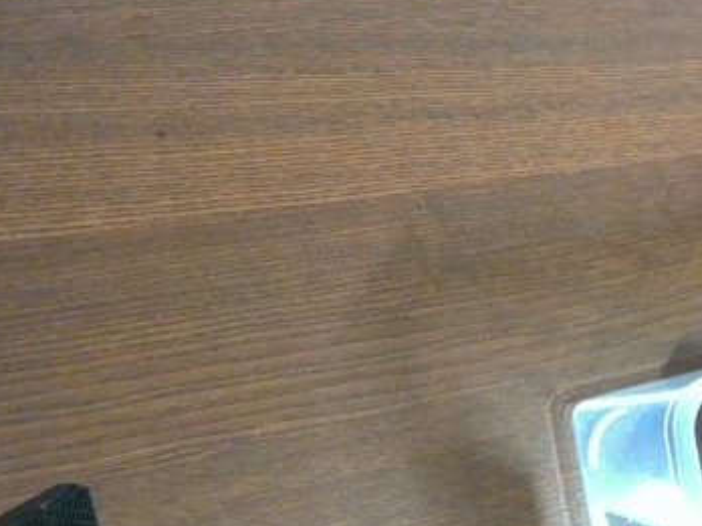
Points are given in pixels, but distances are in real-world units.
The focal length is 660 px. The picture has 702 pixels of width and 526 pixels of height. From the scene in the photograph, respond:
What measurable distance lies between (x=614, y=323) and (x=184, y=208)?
22.8cm

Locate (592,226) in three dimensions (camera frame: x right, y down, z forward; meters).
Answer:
(0.133, -0.020, 0.350)

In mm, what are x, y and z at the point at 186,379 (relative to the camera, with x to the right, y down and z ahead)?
(-70, 51, 290)

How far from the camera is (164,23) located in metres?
0.317

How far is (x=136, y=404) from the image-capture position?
0.284 metres

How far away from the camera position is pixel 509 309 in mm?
330

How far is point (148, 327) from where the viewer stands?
29.1 centimetres

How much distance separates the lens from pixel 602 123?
14.33 inches

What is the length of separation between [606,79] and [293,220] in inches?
7.98

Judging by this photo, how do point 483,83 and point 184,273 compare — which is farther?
point 483,83

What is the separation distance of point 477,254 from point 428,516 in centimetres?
13.0

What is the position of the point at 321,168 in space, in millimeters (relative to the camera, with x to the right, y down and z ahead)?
(-13, -46, 321)

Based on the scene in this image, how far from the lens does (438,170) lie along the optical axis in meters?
0.335

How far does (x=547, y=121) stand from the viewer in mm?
355

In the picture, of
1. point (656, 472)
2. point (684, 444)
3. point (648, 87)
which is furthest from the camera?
point (648, 87)

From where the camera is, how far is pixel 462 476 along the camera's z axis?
1.013 ft

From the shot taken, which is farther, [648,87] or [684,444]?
[648,87]

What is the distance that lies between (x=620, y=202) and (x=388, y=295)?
14.8 cm

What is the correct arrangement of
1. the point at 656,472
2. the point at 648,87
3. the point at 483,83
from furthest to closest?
the point at 648,87
the point at 483,83
the point at 656,472

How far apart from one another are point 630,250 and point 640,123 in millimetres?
77

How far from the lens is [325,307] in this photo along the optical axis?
309mm

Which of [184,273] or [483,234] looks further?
[483,234]

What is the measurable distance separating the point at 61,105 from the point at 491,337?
22.4cm
